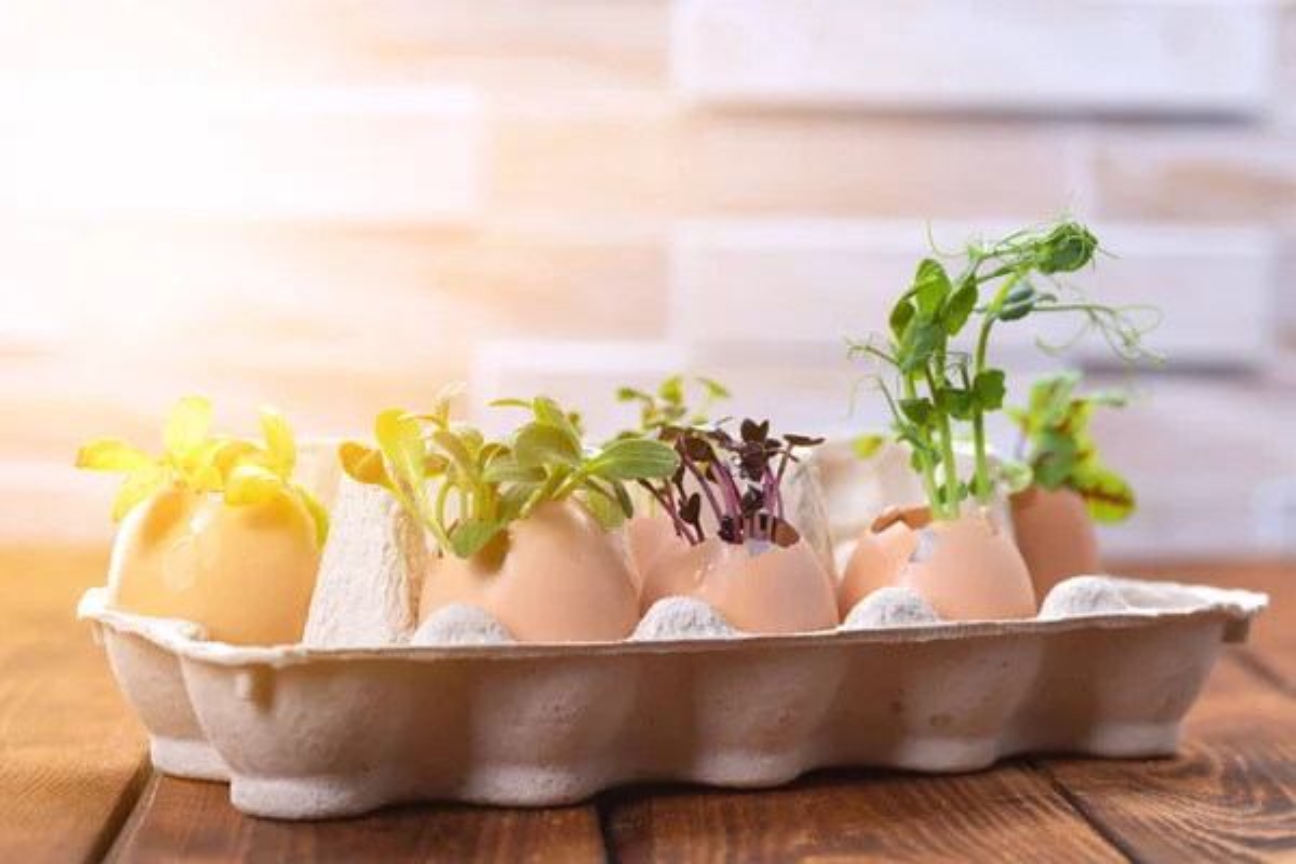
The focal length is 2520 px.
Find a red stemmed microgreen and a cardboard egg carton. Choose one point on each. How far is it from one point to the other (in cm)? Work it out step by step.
Red stemmed microgreen: at (729, 482), depth: about 53.9 cm
Cardboard egg carton: at (642, 685), depth: about 52.7 cm
Gap across the image: about 4.6 cm
Depth gap = 53.9 - 52.7 = 1.2 cm
Distance = sqrt(gap across the image^2 + depth gap^2) = sqrt(4.6^2 + 1.2^2) = 4.8 cm
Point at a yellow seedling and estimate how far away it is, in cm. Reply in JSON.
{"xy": [206, 463], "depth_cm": 55.3}
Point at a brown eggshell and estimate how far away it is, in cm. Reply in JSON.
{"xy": [545, 579], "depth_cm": 51.4}
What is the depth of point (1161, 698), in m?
0.567
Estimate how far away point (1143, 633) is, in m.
0.560
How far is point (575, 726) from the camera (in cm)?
51.7
